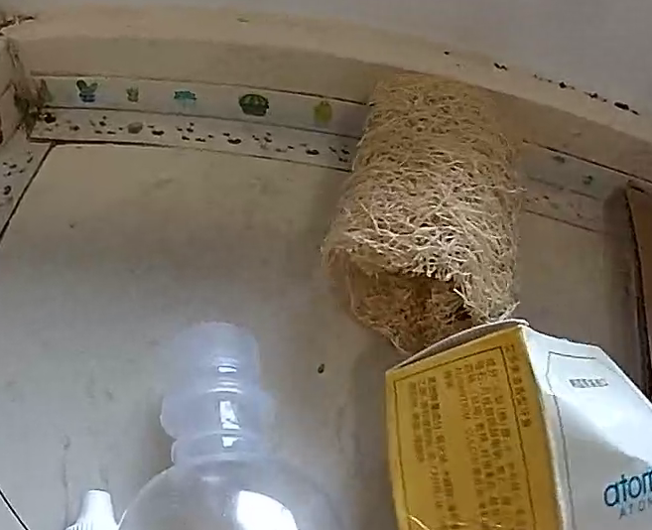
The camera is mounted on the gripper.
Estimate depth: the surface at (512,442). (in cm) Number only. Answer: 12.9
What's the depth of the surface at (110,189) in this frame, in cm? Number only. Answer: 21.2
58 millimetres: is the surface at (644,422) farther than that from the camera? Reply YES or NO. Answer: YES.
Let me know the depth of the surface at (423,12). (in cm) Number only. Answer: 19.9
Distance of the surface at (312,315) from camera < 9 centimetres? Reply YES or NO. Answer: NO.
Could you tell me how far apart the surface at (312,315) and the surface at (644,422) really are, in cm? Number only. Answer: 10.4
